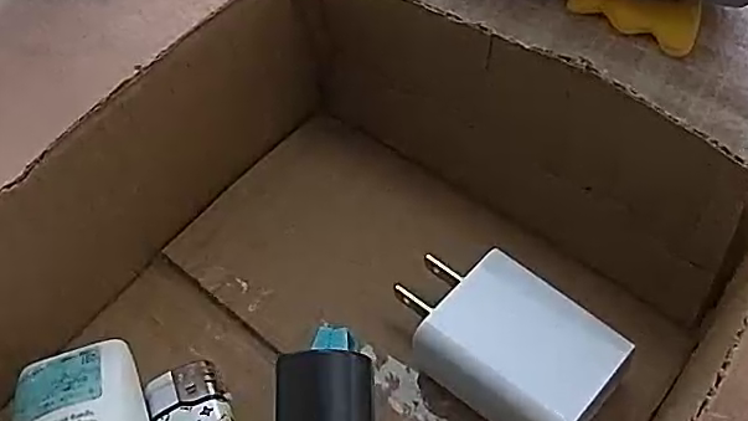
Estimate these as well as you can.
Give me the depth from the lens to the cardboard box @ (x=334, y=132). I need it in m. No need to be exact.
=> 0.26 metres
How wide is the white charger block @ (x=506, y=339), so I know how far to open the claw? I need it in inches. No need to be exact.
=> 2 inches
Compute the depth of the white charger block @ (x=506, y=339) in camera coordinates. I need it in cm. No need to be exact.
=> 18 centimetres
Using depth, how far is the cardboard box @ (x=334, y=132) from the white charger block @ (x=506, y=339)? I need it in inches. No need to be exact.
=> 4 inches
